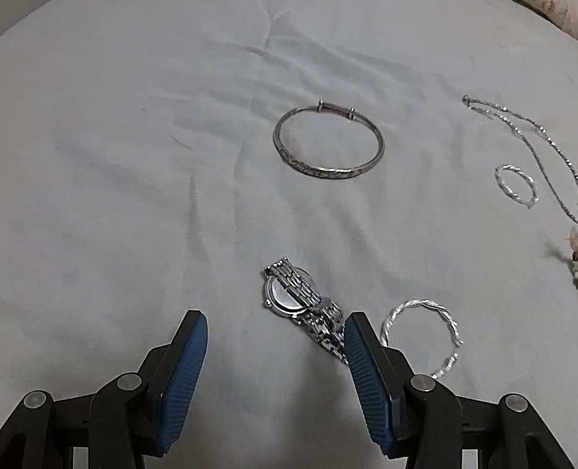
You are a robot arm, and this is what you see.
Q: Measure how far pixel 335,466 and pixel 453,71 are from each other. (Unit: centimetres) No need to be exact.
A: 34 centimetres.
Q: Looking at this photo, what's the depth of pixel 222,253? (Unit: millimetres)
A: 151 millimetres.
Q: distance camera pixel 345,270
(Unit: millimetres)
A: 152 millimetres.
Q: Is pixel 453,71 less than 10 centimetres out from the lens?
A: No.
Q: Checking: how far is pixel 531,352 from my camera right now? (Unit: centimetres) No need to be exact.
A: 13 centimetres.
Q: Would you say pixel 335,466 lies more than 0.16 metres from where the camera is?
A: No.
